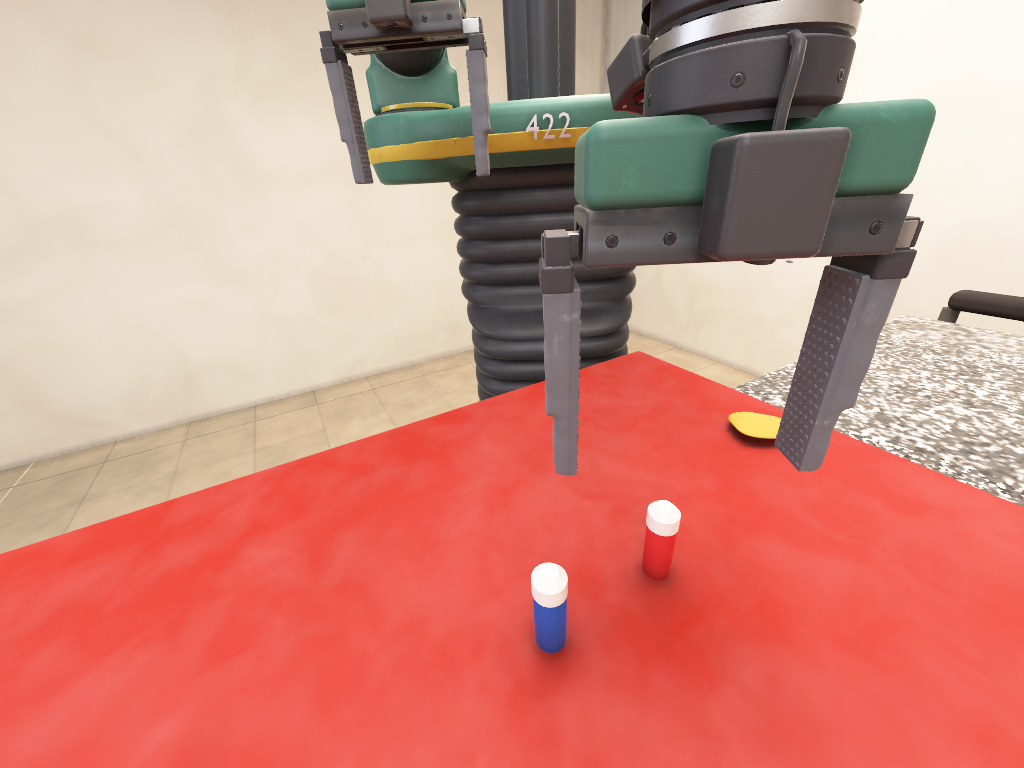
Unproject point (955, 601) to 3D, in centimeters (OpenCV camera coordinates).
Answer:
(25.9, 12.7, 23.7)

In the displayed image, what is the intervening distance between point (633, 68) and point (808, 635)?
31.0 centimetres

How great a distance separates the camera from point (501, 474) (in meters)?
0.363

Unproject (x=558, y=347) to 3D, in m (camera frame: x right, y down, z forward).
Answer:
(0.021, -0.016, 0.180)

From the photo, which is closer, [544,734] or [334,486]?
[544,734]

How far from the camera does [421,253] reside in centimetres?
238.0

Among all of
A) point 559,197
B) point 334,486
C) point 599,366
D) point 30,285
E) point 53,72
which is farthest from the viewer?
point 30,285

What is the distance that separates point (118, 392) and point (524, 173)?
231.6cm

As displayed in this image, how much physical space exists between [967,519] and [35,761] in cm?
56.7

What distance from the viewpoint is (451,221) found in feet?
7.869

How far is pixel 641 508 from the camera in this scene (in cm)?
31.7

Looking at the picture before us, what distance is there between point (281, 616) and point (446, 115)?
1.880 ft

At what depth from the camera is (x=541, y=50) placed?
1.955 ft

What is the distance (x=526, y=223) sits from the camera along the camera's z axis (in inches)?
25.63

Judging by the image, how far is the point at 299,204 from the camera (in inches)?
78.78

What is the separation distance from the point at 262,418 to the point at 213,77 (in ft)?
4.966

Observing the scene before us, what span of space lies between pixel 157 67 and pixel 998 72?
2.936 m

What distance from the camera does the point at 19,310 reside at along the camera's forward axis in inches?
65.50

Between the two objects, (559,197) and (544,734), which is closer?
(544,734)

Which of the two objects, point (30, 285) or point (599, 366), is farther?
point (30, 285)

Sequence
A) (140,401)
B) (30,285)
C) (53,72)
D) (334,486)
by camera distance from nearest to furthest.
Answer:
(334,486) → (53,72) → (30,285) → (140,401)

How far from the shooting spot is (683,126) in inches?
5.19

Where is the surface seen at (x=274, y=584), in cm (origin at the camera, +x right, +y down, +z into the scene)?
(-16.1, 13.6, 27.5)
